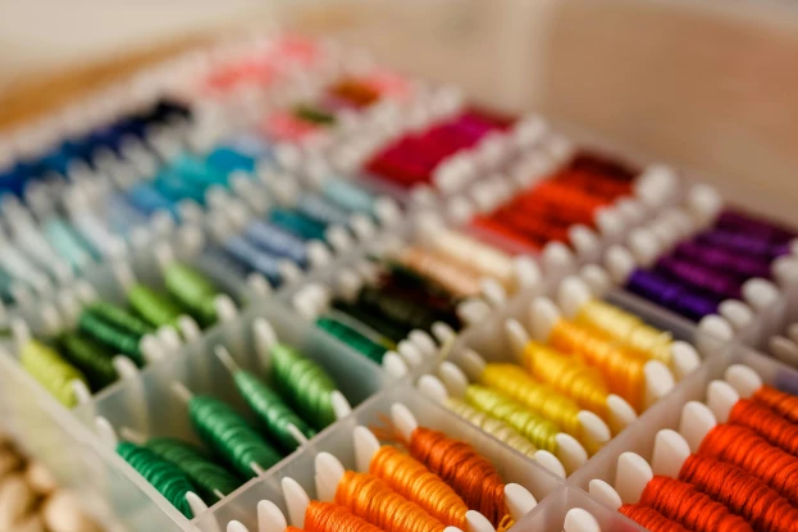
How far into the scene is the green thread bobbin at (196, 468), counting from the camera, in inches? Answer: 11.3
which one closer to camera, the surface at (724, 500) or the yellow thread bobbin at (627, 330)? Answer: surface at (724, 500)
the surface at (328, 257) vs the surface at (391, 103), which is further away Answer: surface at (391, 103)
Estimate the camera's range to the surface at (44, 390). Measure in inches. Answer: 12.2
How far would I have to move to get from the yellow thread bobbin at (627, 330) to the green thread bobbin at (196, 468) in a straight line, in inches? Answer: 4.0
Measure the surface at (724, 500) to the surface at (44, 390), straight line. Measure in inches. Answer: 5.8
